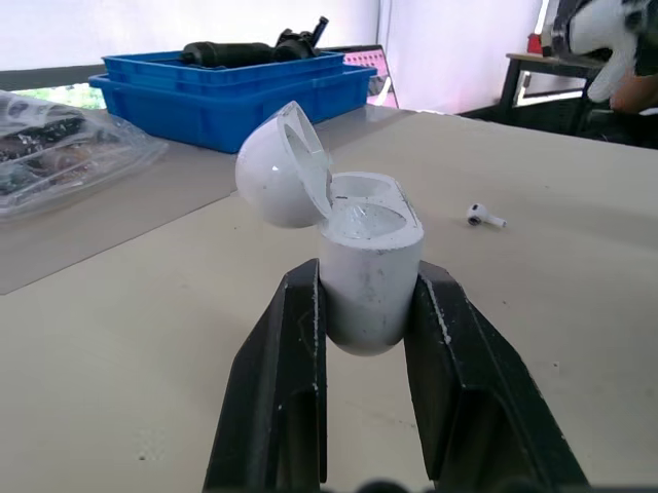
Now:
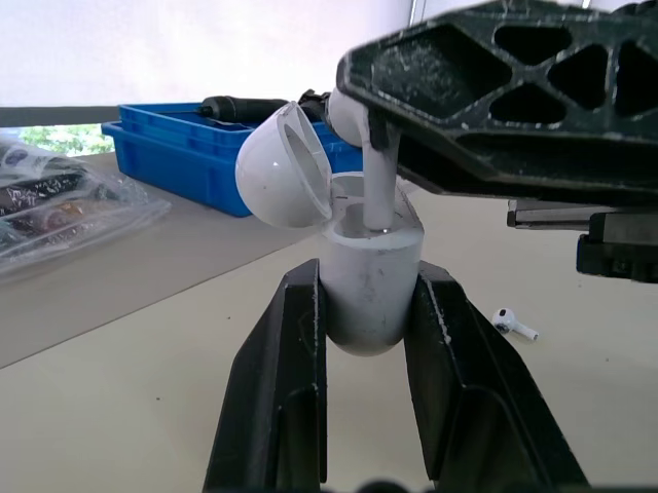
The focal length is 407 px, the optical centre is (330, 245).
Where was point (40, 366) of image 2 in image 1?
[81, 269]
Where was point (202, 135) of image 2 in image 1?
[188, 77]
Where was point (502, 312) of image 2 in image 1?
[474, 207]
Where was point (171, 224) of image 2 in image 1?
[170, 163]
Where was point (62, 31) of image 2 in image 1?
out of view
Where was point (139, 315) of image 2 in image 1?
[156, 231]
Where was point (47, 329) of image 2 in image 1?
[80, 245]
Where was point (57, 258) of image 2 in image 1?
[73, 193]
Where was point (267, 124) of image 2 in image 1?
on the gripper
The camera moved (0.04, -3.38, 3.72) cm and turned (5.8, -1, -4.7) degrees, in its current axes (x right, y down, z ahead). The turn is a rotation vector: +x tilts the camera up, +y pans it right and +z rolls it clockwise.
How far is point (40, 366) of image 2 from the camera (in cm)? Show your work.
Same point in image 1: (81, 269)
Lens distortion: small
Corrected for the turn = (81, 269) rotated by (-5.8, 1, 4.7) degrees = (86, 290)
Shift in y = 290 - 366 = -76 px
Pixels from centre = 290 - 245 = 45 px
Depth = (focal length * move down - pixels from centre * move ahead) / shift = (407 * (-3.38) - 45 * 3.72) / (-76) = (-1375.66 - 167.4) / (-76) = -1543.06 / (-76) = 20.3 cm
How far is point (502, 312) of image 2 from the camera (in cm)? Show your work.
Same point in image 1: (474, 207)
Lens distortion: small
Corrected for the turn = (474, 207) rotated by (-5.8, 1, 4.7) degrees = (483, 260)
Shift in y = 260 - 312 = -52 px
Pixels from centre = 260 - 245 = 15 px
Depth = (focal length * move down - pixels from centre * move ahead) / shift = (407 * (-3.38) - 15 * 3.72) / (-52) = (-1375.66 - 55.8) / (-52) = -1431.46 / (-52) = 27.5 cm
